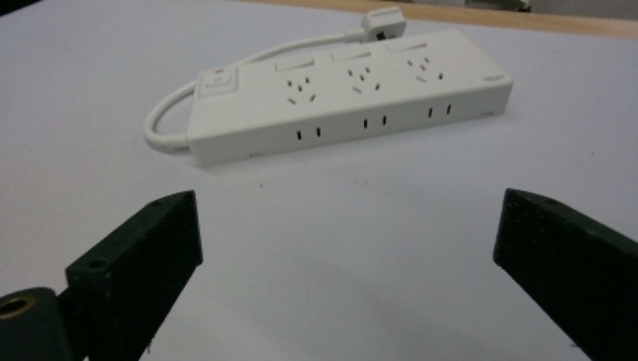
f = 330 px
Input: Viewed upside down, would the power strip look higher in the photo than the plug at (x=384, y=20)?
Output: yes
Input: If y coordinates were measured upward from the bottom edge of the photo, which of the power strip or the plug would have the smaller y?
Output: the power strip
